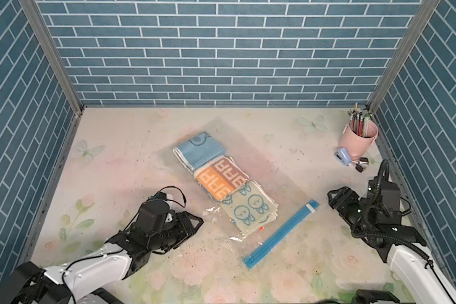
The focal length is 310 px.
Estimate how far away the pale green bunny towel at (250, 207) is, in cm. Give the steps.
Real span ≈ 12.8 cm
Edge pixels: (238, 189), (262, 225)
Apparent span = √((262 - 238)² + (225 - 189)²) = 43 px
Depth = focal length × real span / apparent span = 310 × 12.8 / 43 = 92.3 cm
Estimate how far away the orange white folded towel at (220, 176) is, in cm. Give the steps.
Real span ≈ 14.6 cm
Edge pixels: (202, 189), (238, 164)
Apparent span = √((238 - 202)² + (189 - 164)²) = 44 px
Depth = focal length × real span / apparent span = 310 × 14.6 / 44 = 102.9 cm
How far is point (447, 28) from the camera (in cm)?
87.9
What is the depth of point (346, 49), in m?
1.073
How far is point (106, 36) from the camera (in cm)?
103.1
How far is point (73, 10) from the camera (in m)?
0.958
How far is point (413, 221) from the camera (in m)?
0.957
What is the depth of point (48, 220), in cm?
94.1
